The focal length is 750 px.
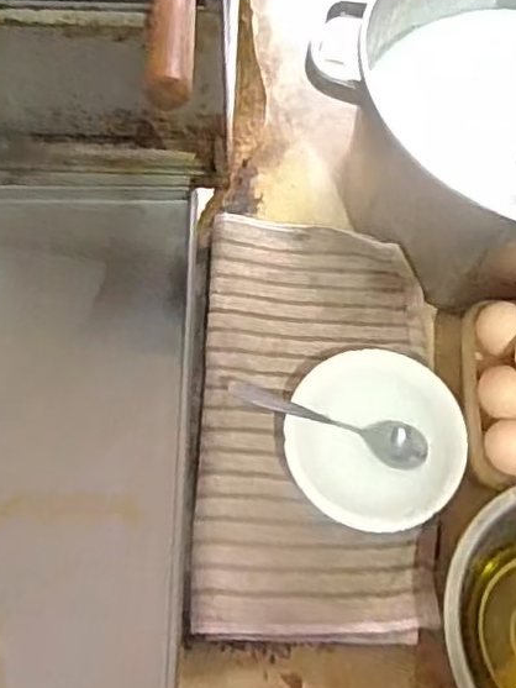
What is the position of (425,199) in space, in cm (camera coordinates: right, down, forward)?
(14.9, -13.1, 65.7)

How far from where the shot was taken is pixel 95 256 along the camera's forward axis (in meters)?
0.67

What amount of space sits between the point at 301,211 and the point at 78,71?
0.26 meters

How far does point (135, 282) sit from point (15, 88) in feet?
0.62

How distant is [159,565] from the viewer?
57.4 centimetres

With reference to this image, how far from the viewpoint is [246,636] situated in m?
0.59

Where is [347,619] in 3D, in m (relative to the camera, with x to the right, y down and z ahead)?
(0.066, 0.197, 0.592)

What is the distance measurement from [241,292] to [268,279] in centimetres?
3.0

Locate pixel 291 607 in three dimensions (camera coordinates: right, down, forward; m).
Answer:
(0.025, 0.190, 0.597)

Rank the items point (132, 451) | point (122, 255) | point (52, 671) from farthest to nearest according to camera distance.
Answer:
point (122, 255) → point (132, 451) → point (52, 671)

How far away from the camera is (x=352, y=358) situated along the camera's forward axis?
62.1 cm

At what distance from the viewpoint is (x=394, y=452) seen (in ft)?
1.98

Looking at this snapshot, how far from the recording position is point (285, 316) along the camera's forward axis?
0.68 m

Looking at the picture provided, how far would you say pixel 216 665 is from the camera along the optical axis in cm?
59.3

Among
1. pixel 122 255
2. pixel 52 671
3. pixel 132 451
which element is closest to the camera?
pixel 52 671

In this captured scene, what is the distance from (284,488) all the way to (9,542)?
21.0 centimetres

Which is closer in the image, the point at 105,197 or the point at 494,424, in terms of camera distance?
the point at 494,424

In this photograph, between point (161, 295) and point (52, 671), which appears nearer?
point (52, 671)

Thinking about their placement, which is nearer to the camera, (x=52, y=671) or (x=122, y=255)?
(x=52, y=671)

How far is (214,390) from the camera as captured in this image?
64.0 cm

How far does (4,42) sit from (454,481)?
0.47 m

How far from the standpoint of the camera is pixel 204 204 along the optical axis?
29.85 inches

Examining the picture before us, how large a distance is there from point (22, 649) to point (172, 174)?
0.41 metres
